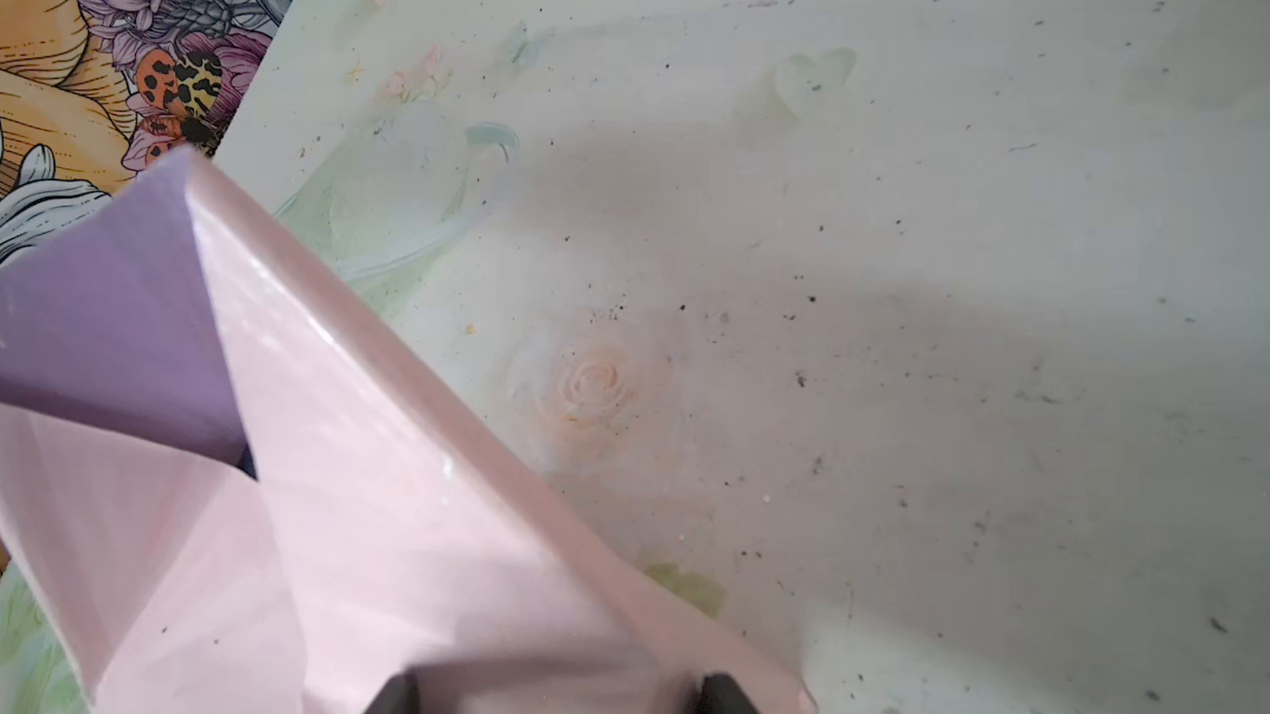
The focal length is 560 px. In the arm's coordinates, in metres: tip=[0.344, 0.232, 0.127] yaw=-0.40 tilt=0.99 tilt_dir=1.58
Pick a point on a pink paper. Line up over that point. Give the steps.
Pink paper: at (174, 534)
Spot straight below the gripper: (553, 707)
Gap right in the picture ≈ -0.095 m
Gap up in the picture ≈ 0.033 m
Picture right, in the arm's axes = (cos(yaw), sin(yaw)) = (cos(-0.40), sin(-0.40)) = (0.921, -0.389)
Picture up, in the arm's axes = (-sin(yaw), cos(yaw)) = (0.389, 0.921)
Move = gap right × picture right + gap up × picture up = -0.095 × (0.921, -0.389) + 0.033 × (0.389, 0.921) = (-0.075, 0.067) m
Goal = tip + move = (0.344, 0.232) + (-0.075, 0.067) = (0.269, 0.299) m
Length of the move = √((-0.075)² + 0.067²) = 0.101 m
Lined up already (within 0.02 m)? 0.101 ≥ 0.02, so no
